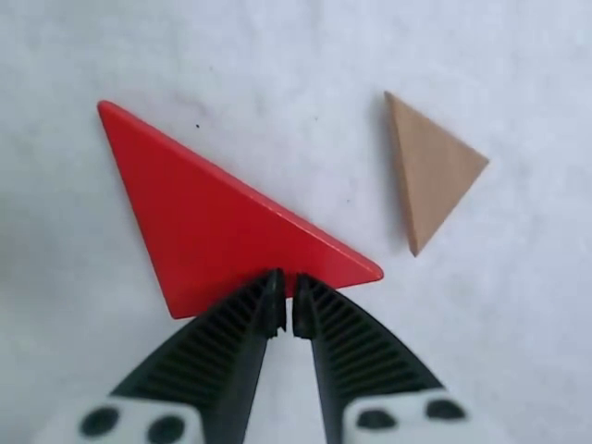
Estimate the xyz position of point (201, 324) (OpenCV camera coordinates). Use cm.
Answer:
(-2.5, 2.5, 10.1)

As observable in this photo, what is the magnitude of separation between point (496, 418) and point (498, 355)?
0.085ft

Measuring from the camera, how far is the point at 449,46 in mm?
111

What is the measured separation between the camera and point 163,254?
0.402ft

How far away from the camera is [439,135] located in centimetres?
11.0

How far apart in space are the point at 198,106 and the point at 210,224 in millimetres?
33

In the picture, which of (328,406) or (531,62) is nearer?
(328,406)

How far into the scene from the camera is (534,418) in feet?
0.479

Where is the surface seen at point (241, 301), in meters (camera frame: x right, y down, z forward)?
(-0.017, 0.021, 0.110)

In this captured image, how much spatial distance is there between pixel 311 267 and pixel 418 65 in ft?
0.207

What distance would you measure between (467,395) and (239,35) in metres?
0.136

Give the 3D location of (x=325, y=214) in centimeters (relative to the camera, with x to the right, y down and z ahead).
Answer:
(0.6, -0.2, 12.6)

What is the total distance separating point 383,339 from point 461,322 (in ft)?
0.166

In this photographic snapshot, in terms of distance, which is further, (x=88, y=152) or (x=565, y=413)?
(x=565, y=413)

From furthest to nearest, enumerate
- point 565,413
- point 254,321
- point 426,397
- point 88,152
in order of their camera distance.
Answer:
point 565,413 → point 88,152 → point 254,321 → point 426,397

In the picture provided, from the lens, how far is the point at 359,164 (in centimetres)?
12.1

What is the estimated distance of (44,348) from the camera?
14.4cm

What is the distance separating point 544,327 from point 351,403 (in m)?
0.088

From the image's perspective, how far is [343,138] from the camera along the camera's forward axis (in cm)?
11.9

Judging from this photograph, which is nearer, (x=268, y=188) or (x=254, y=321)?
(x=254, y=321)

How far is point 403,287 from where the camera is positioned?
132mm

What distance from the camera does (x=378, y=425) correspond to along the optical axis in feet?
0.242

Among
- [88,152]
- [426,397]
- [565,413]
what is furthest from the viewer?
[565,413]
